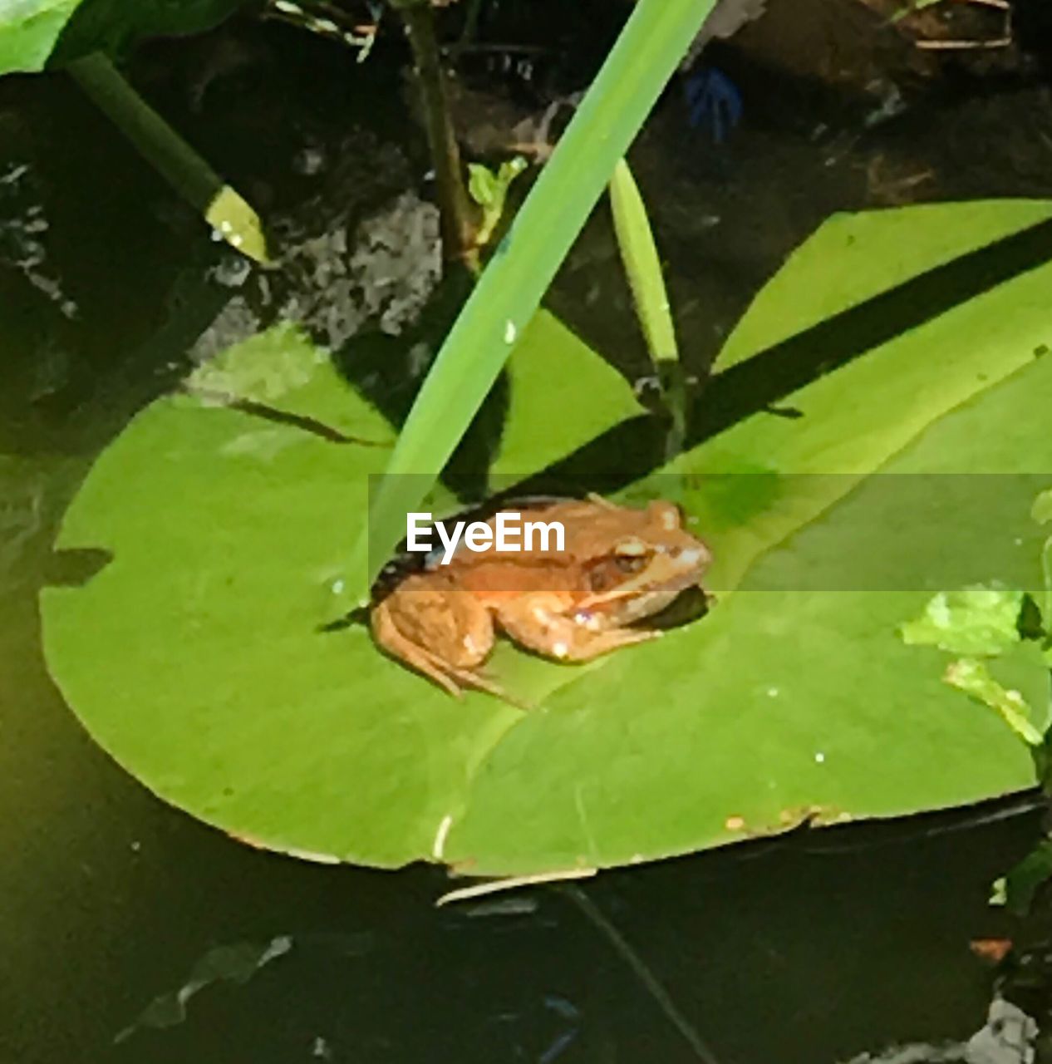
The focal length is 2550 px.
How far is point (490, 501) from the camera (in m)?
0.439
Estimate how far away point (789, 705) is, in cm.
39.7
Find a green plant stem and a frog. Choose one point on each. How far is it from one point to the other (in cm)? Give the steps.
Green plant stem: pixel (650, 299), depth: about 44.3 cm
Frog: pixel (543, 592), depth: about 42.6 cm
Gap in the image plane: about 5.4 cm
Depth gap = 44.3 - 42.6 = 1.7 cm
Straight-line distance = sqrt(gap in the image plane^2 + depth gap^2) = sqrt(5.4^2 + 1.7^2) = 5.7 cm
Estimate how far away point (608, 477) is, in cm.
44.1
